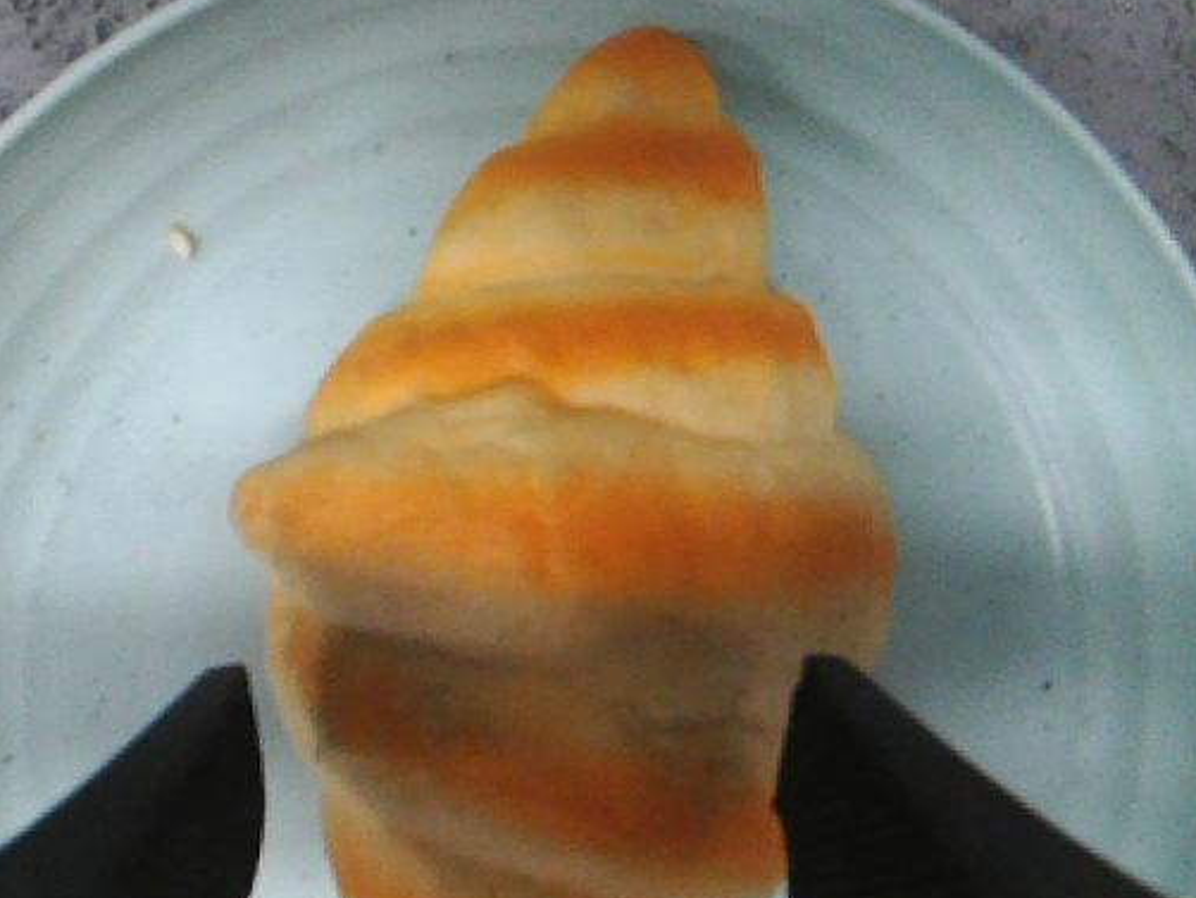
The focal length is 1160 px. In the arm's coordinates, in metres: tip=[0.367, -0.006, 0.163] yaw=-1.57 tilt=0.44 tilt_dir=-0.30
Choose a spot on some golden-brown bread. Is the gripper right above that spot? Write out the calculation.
Golden-brown bread: at (570, 518)
Where the gripper would land: (533, 730)
Error right in the picture: about 0.004 m
Error up in the picture: about 0.023 m
Picture right, in the arm's axes = (cos(yaw), sin(yaw)) = (cos(-1.57), sin(-1.57)) = (0.001, -1.000)
Picture up, in the arm's axes = (-sin(yaw), cos(yaw)) = (1.000, 0.001)
Move = error right * picture right + error up * picture up = 0.004 * (0.001, -1.000) + 0.023 * (1.000, 0.001) = (0.023, -0.004) m
New position = tip + move = (0.367, -0.006) + (0.023, -0.004) = (0.390, -0.010) m
Length of the move = sqrt(0.023^2 + (-0.004)^2) = 0.023 m
Lined up (within 0.02 m)? 0.023 >= 0.02, so no
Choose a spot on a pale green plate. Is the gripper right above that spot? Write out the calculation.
Pale green plate: at (10, 565)
Where the gripper would land: (533, 730)
Error right in the picture: about -0.065 m
Error up in the picture: about 0.019 m
Picture right, in the arm's axes = (cos(yaw), sin(yaw)) = (cos(-1.57), sin(-1.57)) = (0.001, -1.000)
Picture up, in the arm's axes = (-sin(yaw), cos(yaw)) = (1.000, 0.001)
Move = error right * picture right + error up * picture up = -0.065 * (0.001, -1.000) + 0.019 * (1.000, 0.001) = (0.019, 0.065) m
New position = tip + move = (0.367, -0.006) + (0.019, 0.065) = (0.386, 0.059) m
Length of the move = sqrt(0.019^2 + 0.065^2) = 0.068 m
Lined up (within 0.02 m)? 0.068 >= 0.02, so no
